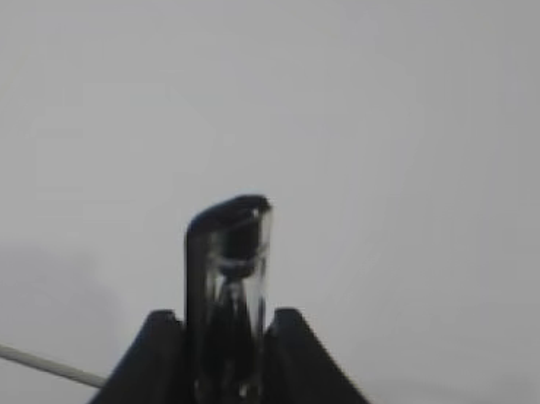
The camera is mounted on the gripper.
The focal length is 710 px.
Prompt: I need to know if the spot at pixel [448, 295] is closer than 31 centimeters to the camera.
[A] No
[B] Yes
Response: [A] No

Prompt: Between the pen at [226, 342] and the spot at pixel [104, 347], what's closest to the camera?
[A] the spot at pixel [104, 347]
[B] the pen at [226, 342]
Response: [B] the pen at [226, 342]

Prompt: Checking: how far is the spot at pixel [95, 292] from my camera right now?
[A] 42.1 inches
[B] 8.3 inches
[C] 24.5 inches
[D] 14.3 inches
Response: [D] 14.3 inches

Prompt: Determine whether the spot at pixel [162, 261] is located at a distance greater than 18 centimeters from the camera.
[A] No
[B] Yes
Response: [B] Yes

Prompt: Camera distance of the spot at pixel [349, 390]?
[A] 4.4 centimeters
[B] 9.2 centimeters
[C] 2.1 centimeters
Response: [B] 9.2 centimeters

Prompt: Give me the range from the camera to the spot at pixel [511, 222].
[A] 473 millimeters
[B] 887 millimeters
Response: [A] 473 millimeters

